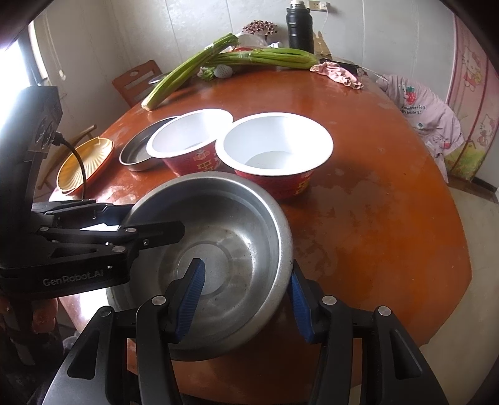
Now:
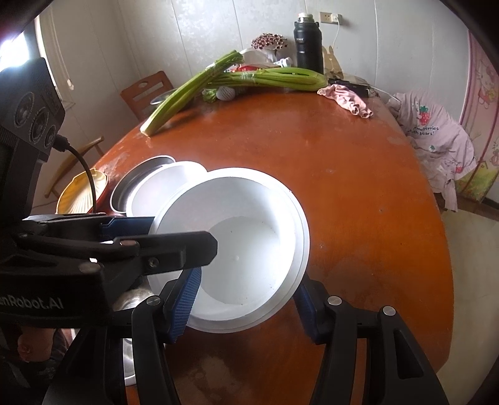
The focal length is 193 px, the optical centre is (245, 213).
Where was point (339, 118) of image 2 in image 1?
[331, 90]
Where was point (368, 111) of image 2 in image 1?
[359, 84]
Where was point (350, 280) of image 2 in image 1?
[371, 198]
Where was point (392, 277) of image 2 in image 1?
[405, 198]
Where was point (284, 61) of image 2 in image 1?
[275, 44]
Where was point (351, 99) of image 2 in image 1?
[342, 73]
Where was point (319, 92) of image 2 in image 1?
[311, 69]
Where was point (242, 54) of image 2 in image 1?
[238, 36]
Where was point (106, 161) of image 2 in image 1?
[107, 136]
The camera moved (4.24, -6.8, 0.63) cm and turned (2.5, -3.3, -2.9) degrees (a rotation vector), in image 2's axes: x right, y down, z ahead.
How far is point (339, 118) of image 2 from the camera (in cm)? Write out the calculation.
Same point in image 1: (331, 90)
Lens distortion: too large to triangulate
Estimated depth: about 36.7 cm
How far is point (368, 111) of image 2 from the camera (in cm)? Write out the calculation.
Same point in image 1: (359, 84)
Lens distortion: too large to triangulate
Estimated depth: about 36.3 cm
